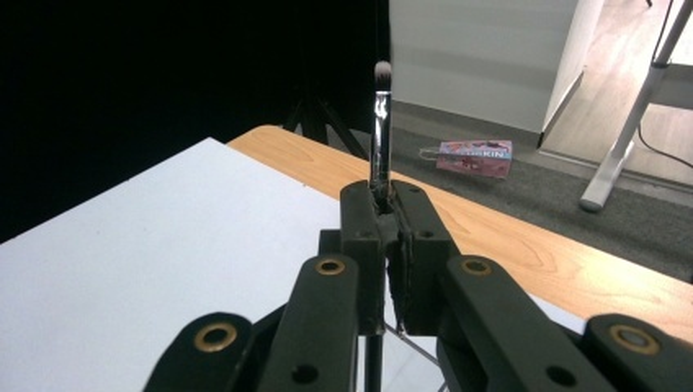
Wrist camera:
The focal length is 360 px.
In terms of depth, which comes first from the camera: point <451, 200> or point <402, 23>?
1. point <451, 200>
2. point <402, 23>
1.
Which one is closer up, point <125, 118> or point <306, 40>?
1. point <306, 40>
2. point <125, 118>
2.
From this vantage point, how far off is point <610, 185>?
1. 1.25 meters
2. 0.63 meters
1.
